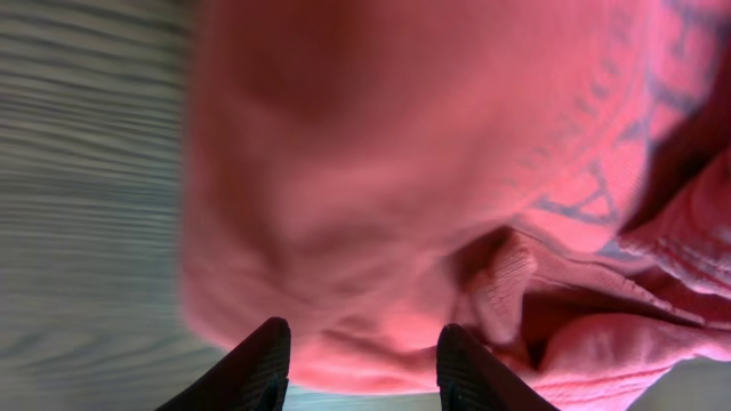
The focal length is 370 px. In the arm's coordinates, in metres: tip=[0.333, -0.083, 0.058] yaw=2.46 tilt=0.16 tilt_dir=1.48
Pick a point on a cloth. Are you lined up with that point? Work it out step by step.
Cloth: at (500, 232)
Where the gripper would land: (350, 199)
Offset right in the image ≈ 0.065 m
Offset up in the image ≈ -0.018 m
Image right, in the arm's axes = (cos(yaw), sin(yaw)) = (cos(2.46), sin(2.46)) = (-0.777, 0.630)
Image up, in the arm's axes = (-sin(yaw), cos(yaw)) = (-0.630, -0.777)
Move = offset right × image right + offset up × image up = 0.065 × (-0.777, 0.630) + (-0.018) × (-0.630, -0.777) = (-0.039, 0.055) m
Goal = tip + move = (0.333, -0.083) + (-0.039, 0.055) = (0.294, -0.028) m
Length of the move = √((-0.039)² + 0.055²) = 0.067 m
Lined up (within 0.02 m)? 0.067 ≥ 0.02, so no
